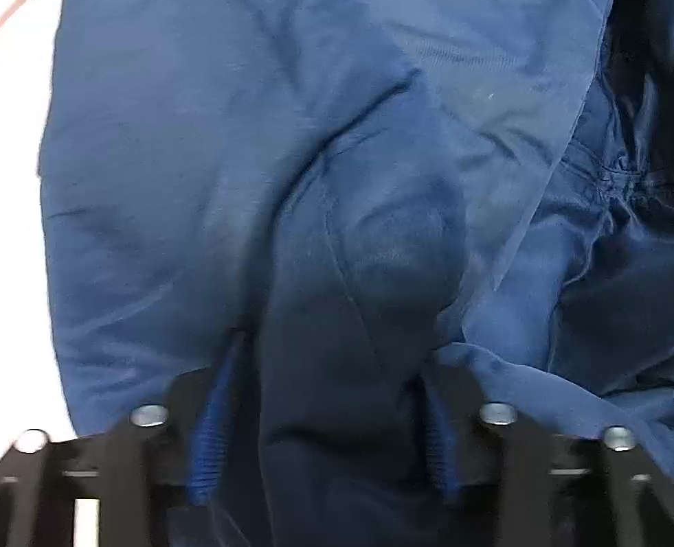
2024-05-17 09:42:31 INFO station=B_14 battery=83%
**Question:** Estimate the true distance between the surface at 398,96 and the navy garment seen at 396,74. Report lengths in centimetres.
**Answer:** Approx. 0.8 centimetres.

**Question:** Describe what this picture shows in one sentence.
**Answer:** A dark two-fingered gripper with blue pads is positioned over a crumpled navy-blue piece of fabric, which looks like a garment, on a white surface.

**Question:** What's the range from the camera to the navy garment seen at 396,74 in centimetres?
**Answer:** Approx. 11.0 centimetres.

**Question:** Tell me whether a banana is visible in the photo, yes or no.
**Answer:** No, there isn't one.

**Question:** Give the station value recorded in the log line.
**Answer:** B_14

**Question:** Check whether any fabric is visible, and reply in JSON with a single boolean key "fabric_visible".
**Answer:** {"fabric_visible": true}

